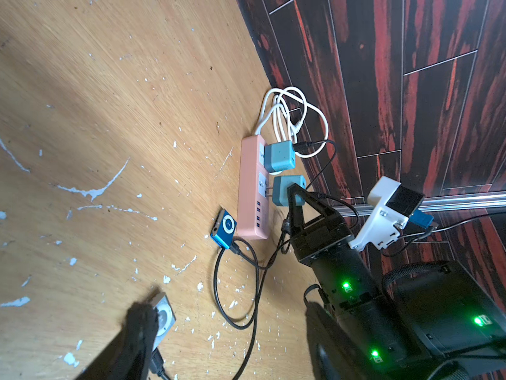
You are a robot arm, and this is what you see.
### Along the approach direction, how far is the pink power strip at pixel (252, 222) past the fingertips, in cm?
18.8 centimetres

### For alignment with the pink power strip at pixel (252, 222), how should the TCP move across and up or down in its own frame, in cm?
Right: 3.6 centimetres, down: 8.3 centimetres

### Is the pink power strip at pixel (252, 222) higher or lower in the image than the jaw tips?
Higher

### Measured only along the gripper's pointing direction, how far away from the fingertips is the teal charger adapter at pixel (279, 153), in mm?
257 millimetres

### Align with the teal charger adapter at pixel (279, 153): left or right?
Right

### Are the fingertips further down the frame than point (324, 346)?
No

